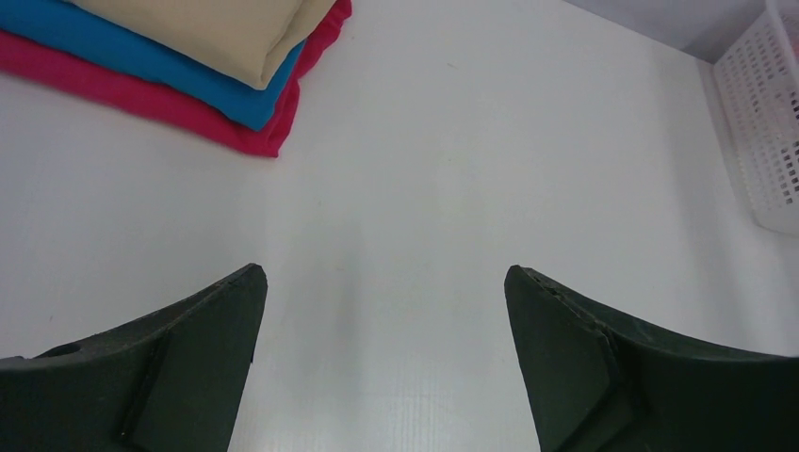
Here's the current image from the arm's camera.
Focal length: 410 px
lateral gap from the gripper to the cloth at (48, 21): 0.20 m to the left
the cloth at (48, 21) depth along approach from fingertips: 0.16 m
